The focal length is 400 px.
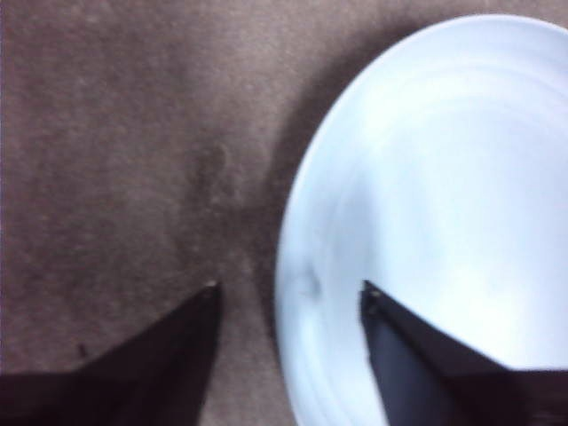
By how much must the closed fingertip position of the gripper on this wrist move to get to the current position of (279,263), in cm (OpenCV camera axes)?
(-0.4, -0.9, 1.1)

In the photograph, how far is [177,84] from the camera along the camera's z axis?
14.9 centimetres

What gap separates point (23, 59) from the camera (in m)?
0.135

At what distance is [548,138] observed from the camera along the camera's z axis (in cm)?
18.9

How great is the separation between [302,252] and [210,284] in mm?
35

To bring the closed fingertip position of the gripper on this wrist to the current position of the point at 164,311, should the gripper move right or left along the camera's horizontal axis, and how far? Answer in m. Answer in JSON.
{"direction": "left", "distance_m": 0.043}

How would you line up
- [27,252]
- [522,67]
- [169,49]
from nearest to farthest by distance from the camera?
[27,252]
[169,49]
[522,67]

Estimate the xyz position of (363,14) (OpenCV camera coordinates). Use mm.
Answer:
(31, -87, 176)

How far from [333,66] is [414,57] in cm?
3.3

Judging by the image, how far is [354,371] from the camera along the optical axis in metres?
0.152

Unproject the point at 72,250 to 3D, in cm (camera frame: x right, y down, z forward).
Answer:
(-7.2, 1.2, 13.3)

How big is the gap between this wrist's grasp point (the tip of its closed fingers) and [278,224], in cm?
3.2

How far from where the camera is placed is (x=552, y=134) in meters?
0.189

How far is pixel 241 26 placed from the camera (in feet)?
0.522

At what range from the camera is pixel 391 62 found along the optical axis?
6.35 inches

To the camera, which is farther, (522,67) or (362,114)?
(522,67)

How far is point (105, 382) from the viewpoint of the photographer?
2.67 inches

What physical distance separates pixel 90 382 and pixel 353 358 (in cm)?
10.9

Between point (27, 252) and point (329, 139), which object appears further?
point (329, 139)

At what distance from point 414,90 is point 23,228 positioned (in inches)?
5.99

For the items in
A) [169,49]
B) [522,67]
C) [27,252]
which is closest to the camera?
[27,252]

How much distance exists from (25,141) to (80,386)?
10.4cm

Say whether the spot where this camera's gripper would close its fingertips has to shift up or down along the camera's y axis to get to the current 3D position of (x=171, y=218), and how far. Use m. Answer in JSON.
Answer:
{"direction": "up", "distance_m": 0.025}

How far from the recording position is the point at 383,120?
0.162 metres

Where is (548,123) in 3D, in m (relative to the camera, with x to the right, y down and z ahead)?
(0.120, -0.042, 0.188)

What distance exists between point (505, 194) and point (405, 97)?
0.065 metres

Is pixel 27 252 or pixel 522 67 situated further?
pixel 522 67
